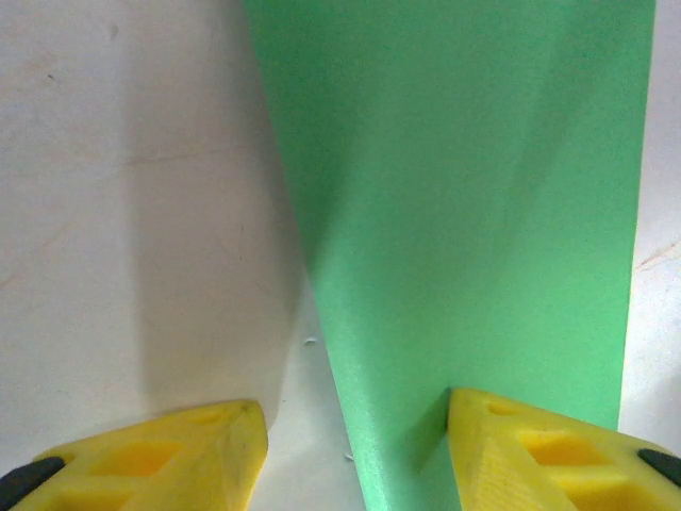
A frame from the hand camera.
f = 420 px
Q1. Figure out the depth difference between the point at column 620, row 192 and the closer point at column 176, row 128
A) 3.9 centimetres
B) 2.4 centimetres
A1. A) 3.9 centimetres

Q2. Say the depth of the point at column 138, row 430.
A) 3.2 centimetres
B) 2.1 centimetres
C) 4.8 centimetres
D) 7.3 centimetres
A2. D) 7.3 centimetres

Q3. Tell me the distance from the camera to the point at column 253, row 312.
A) 8.3 centimetres
B) 3.8 centimetres
A3. A) 8.3 centimetres

Q4. Give me the direct distance from the point at column 138, row 430 to the point at column 253, row 312.
A) 2.8 centimetres
B) 0.9 centimetres
C) 1.6 centimetres
A4. A) 2.8 centimetres

Q5. Need depth of the point at column 550, row 93 from the camera.
A) 9.0 centimetres
B) 18.5 centimetres
C) 38.0 centimetres
A5. A) 9.0 centimetres

